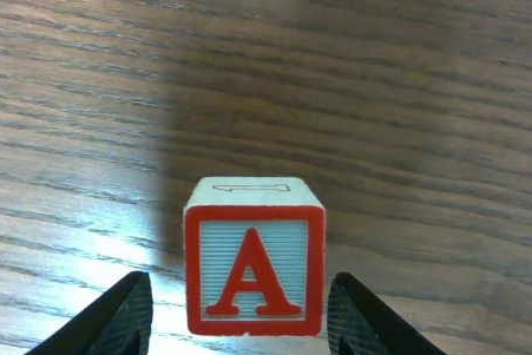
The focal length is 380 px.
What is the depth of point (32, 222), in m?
0.112
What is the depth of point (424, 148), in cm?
10.8
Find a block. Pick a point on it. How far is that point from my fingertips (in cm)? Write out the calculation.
Where the fingertips would meet: pixel (232, 292), depth ≈ 9.5 cm
Block: pixel (253, 216), depth ≈ 8.0 cm
Forward = object depth - fingertip depth = 8.0 - 9.5 = -1.5 cm
Right of the fingertips ≈ 0.4 cm
Down from the fingertips ≈ -2.1 cm
Straight-line distance = √(forward² + right² + down²) = √((-1.5)² + 0.4² + (-2.1)²) = 2.6 cm
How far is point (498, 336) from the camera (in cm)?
11.5
